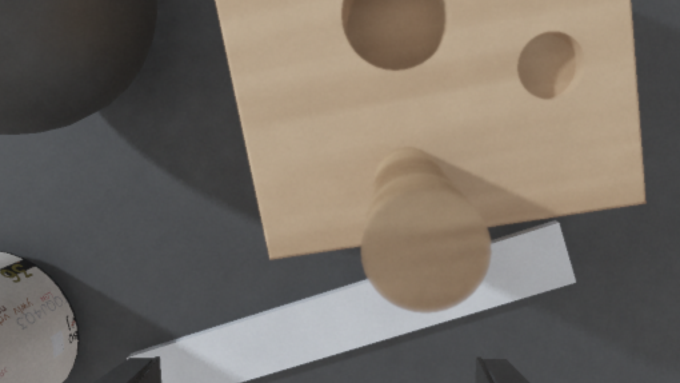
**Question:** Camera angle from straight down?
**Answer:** ~12°

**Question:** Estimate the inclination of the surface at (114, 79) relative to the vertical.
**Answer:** ~0°

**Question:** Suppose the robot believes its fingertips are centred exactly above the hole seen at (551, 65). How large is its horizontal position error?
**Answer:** ~3.3 in

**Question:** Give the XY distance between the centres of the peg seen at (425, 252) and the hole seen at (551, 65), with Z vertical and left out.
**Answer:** ~1.2 in

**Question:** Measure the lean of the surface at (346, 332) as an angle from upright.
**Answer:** ~90°

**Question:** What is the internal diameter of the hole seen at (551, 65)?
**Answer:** ~0.4 in

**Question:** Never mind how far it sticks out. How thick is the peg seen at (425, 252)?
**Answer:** ~0.4 in

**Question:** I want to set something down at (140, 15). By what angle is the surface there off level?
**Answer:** ~89°

